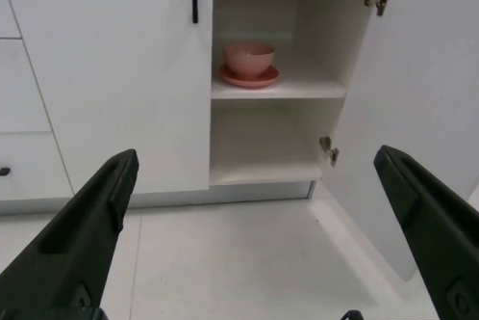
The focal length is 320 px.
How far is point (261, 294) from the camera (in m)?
0.830
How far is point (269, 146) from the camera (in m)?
1.128
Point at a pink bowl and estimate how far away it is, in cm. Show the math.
Position in the image: (249, 56)
Opposite edges: (225, 60), (272, 60)
Size in the image = 272 - 225 = 47 px
Real size ~ 12.8 cm
Distance from the camera = focal length * real size / size in the image = 320 * 12.8 / 47 = 87.1 cm
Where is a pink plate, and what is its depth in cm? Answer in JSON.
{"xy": [266, 78], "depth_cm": 87.1}
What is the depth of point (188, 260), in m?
0.896
